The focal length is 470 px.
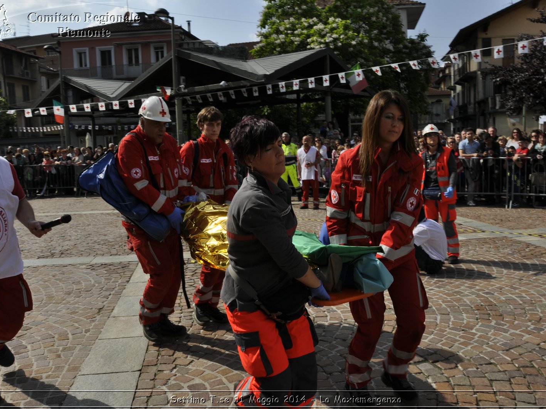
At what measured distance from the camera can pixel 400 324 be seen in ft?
10.3

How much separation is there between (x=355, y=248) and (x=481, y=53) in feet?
35.1

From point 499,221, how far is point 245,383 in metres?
9.36

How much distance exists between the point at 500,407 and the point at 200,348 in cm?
248

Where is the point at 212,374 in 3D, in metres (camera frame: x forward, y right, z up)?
(3.72, -0.48, -1.36)

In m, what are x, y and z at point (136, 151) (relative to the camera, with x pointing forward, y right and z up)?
(4.04, -1.18, 0.46)

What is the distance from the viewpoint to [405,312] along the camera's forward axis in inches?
122

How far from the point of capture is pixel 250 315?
2.47 metres

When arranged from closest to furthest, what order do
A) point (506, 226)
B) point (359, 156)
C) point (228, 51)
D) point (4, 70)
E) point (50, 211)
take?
1. point (359, 156)
2. point (506, 226)
3. point (50, 211)
4. point (4, 70)
5. point (228, 51)

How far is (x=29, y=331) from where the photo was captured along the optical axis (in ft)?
15.7

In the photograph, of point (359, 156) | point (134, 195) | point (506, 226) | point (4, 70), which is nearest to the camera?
point (359, 156)

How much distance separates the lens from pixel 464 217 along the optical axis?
11118 millimetres

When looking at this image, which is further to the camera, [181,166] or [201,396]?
[181,166]

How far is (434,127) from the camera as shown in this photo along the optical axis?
6765mm

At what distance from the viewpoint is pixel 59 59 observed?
2174 centimetres

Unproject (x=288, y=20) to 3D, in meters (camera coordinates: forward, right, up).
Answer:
(29.17, 1.00, 11.52)

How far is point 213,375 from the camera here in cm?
370

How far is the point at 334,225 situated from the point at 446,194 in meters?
4.20

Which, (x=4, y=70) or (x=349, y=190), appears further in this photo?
(x=4, y=70)

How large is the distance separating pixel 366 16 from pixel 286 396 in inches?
1232

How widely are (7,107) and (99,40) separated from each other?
19109 mm

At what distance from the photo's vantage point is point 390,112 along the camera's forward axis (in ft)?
10.2

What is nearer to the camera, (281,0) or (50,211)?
(50,211)
